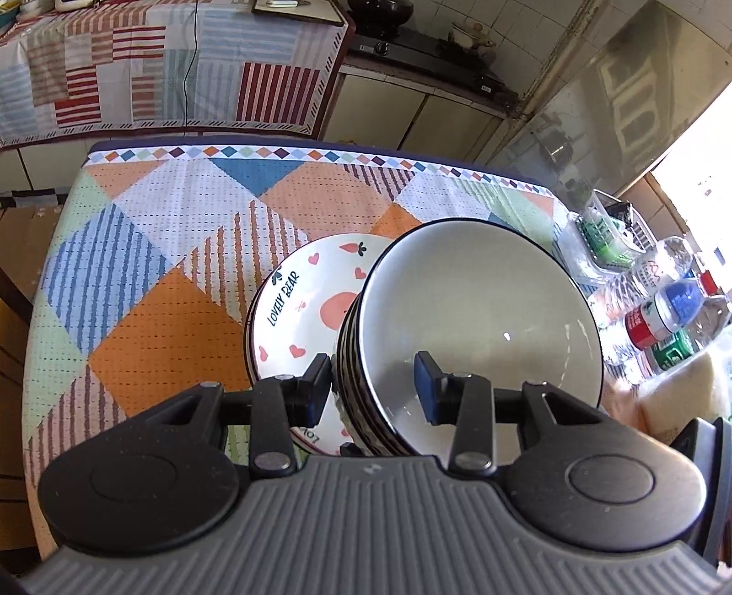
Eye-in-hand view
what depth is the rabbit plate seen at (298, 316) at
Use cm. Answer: Roughly 26.8 cm.
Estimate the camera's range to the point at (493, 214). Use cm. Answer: Roughly 48.7 cm.
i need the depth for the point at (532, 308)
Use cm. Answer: Roughly 15.9 cm.
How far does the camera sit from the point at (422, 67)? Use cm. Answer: Roughly 106.5 cm.
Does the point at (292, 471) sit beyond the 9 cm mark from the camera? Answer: No.
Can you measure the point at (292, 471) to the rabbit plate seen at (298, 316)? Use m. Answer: Roughly 0.215 m.
